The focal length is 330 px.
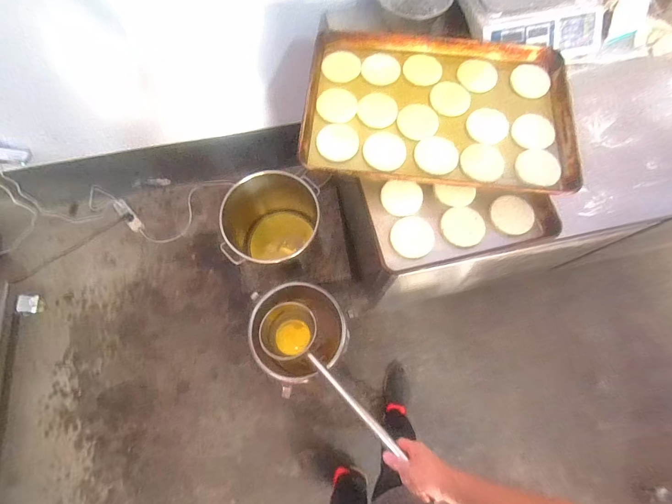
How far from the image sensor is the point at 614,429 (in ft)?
4.351

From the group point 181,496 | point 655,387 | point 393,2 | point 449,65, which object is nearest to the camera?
point 449,65

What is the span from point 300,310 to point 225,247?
44.7 centimetres

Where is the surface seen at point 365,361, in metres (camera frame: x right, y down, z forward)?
(0.127, 0.475, 1.431)

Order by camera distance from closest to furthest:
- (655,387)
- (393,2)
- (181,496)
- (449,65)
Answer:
(449,65), (393,2), (181,496), (655,387)

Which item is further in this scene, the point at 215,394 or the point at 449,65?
the point at 215,394

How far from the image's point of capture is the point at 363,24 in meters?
0.985

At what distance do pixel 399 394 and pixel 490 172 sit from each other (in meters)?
0.962

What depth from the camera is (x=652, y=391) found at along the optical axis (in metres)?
1.389

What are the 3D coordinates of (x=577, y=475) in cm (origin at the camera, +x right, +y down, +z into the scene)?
(96.1, 88.9, 130.9)

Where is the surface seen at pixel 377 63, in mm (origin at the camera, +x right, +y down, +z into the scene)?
(102, -465, 813)

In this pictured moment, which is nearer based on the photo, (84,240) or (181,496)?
(181,496)

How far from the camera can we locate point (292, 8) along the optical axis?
99.3 cm

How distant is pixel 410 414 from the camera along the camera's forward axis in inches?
54.09

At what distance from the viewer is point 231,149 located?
1.569 m

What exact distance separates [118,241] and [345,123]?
52.28 inches

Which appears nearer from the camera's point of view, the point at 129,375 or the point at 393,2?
the point at 393,2

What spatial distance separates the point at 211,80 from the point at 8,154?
31.21 inches

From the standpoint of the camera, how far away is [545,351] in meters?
1.423

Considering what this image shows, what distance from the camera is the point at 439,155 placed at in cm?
74.1

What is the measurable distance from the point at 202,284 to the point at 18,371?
77.8 cm

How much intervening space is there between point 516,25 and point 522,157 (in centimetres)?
38.0

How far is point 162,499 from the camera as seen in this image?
49.56 inches
